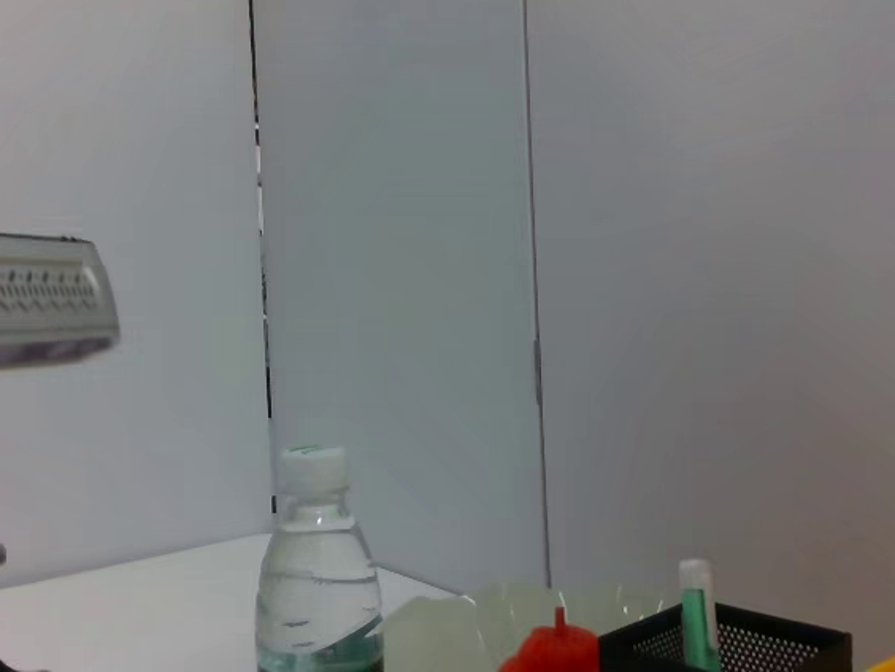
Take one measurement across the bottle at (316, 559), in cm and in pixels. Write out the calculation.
Physical size ≈ 5.0 cm
Edge pixels: (264, 559), (367, 559)
Apparent size = 367 − 264 = 103 px
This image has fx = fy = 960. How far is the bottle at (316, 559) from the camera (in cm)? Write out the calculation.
Distance from the camera = focal length × physical size ÷ apparent size = 960 × 5.0 ÷ 103 = 46.6 cm
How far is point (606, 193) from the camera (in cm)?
65.6
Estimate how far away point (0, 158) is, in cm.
88.5
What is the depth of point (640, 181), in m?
0.633
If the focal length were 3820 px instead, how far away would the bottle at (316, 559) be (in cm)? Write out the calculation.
Distance from the camera = focal length × physical size ÷ apparent size = 3820 × 5.0 ÷ 103 = 185.4 cm
